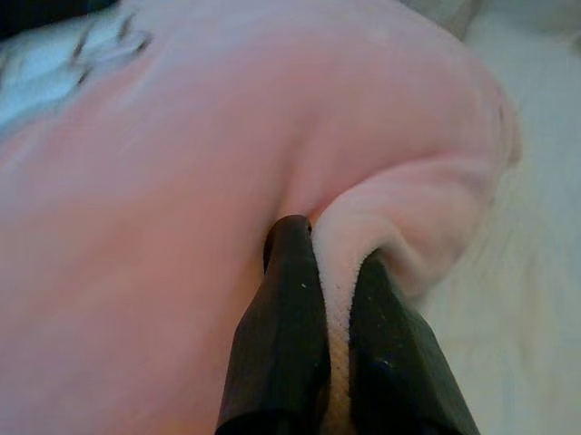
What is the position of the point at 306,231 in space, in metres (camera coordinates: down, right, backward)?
(0.003, 0.003, -0.071)

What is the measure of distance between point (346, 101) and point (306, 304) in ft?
0.255

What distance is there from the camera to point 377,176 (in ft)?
0.398

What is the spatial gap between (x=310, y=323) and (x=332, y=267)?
0.042ft

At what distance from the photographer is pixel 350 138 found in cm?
12.3

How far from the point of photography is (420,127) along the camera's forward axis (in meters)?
0.132

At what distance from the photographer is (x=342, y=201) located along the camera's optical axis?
0.095 m

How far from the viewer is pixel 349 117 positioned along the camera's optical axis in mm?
117

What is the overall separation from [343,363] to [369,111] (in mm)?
80

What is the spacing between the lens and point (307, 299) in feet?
0.193

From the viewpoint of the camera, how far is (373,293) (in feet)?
0.216

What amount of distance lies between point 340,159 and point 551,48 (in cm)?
100.5

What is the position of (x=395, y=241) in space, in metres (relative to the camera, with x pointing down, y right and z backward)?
(0.006, 0.025, -0.088)

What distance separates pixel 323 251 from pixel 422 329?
23 millimetres

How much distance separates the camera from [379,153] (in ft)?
0.413

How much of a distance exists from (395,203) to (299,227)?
1.93 inches

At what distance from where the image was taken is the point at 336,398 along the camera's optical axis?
0.062 metres

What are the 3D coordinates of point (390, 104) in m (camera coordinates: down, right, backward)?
(-0.035, 0.032, -0.117)
